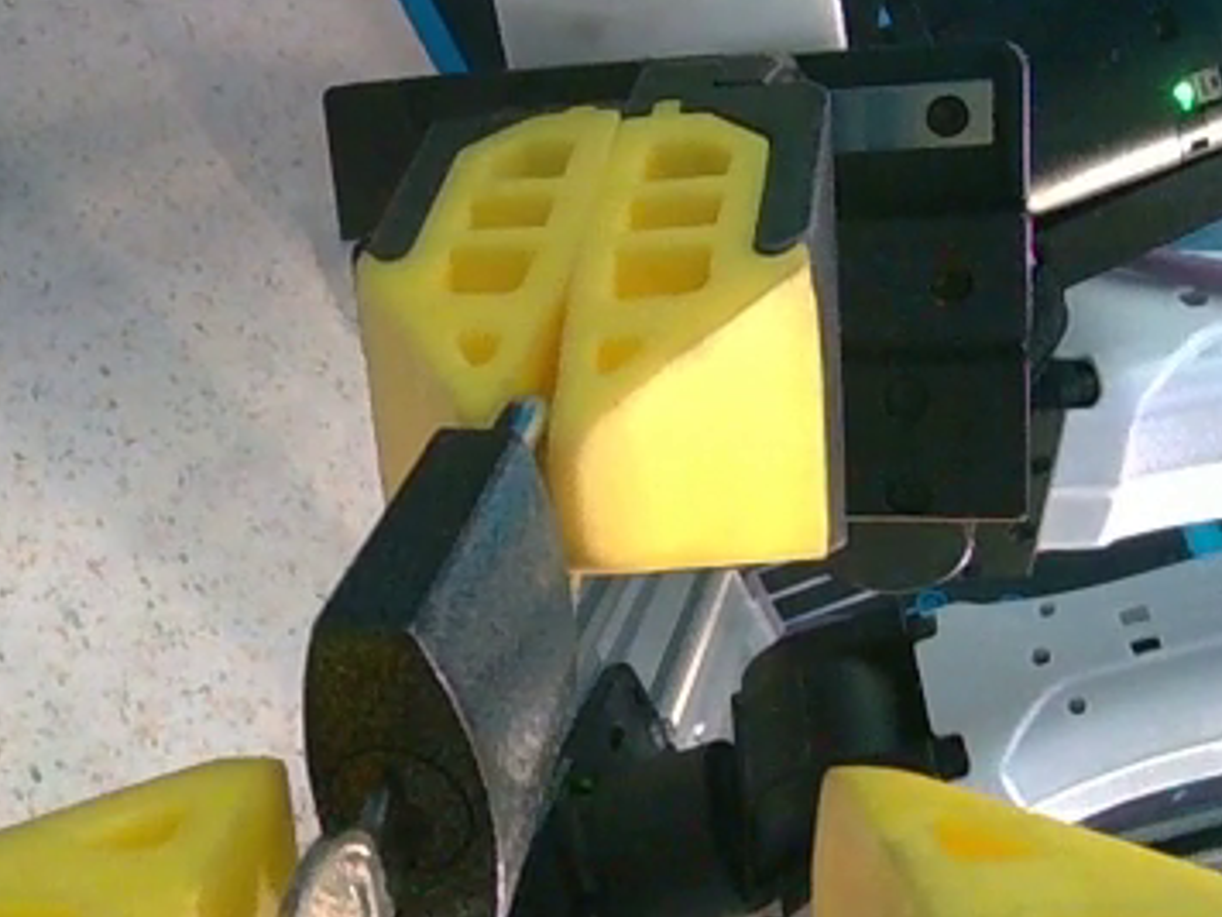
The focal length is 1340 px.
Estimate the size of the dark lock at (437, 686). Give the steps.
True size ≈ 3.5 cm
Edge pixels: (391, 882), (499, 428)
Size in pixels = √((499 - 391)² + (882 - 428)²) = 467 px
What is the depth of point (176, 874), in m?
0.073
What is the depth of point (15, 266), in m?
0.366
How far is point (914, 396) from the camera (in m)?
0.191
